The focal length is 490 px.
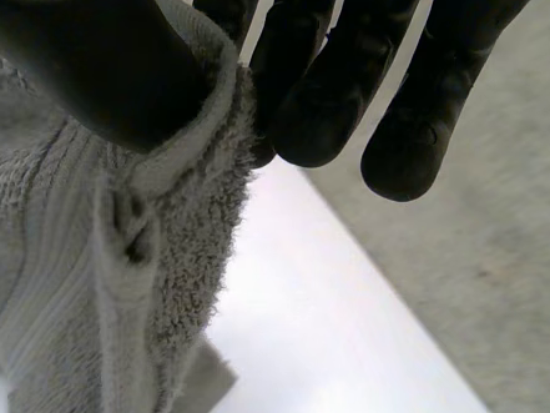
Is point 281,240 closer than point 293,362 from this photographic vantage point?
No

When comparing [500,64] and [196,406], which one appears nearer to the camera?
[196,406]

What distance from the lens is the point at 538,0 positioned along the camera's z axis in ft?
1.859

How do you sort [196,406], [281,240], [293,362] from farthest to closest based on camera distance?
1. [281,240]
2. [293,362]
3. [196,406]

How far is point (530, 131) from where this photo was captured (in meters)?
0.584

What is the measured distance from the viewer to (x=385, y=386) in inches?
20.50

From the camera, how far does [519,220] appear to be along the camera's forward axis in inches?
23.61

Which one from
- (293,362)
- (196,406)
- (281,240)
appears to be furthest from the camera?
(281,240)

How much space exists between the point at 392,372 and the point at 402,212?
0.722 ft

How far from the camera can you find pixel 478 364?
641 mm

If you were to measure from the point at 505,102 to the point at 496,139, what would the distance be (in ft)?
0.141

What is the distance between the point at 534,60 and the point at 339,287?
1.122ft

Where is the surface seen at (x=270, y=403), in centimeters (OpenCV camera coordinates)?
(-0.5, 16.0, 39.9)

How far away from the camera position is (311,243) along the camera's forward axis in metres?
0.622

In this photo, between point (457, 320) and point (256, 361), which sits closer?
point (256, 361)

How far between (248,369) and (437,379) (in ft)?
0.975

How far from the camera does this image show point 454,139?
62.9 centimetres

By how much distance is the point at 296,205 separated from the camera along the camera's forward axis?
2.186 feet

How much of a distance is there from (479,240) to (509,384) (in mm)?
182

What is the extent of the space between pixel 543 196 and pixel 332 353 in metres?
0.309

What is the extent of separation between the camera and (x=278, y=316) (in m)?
0.485

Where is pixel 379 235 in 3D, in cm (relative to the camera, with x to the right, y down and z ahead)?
(14.4, 4.0, 69.5)

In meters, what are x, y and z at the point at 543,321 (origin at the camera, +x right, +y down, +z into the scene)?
(0.314, 0.135, 0.597)
